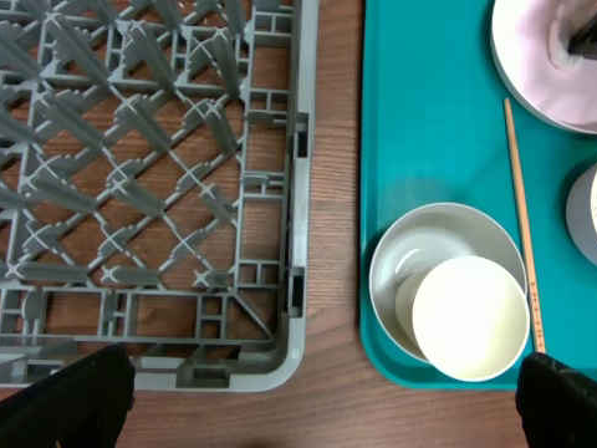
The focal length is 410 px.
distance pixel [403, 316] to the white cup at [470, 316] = 5 centimeters
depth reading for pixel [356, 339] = 33 centimeters
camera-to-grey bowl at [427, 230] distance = 32 centimeters
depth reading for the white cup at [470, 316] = 24 centimeters
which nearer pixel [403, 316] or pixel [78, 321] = pixel [403, 316]
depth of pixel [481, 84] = 36 centimeters
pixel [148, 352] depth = 29 centimeters
